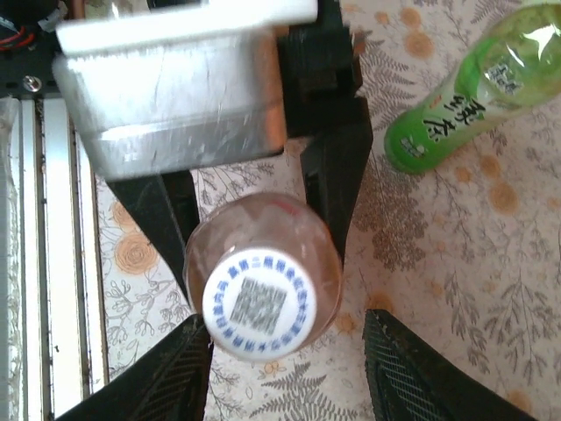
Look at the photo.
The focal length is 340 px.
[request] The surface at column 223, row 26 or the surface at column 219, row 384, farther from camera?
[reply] surface at column 219, row 384
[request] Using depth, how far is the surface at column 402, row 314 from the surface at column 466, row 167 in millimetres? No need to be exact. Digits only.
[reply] 189
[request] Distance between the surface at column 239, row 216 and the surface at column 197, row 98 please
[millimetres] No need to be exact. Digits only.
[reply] 60
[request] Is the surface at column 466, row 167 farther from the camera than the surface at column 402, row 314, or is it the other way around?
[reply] surface at column 466, row 167
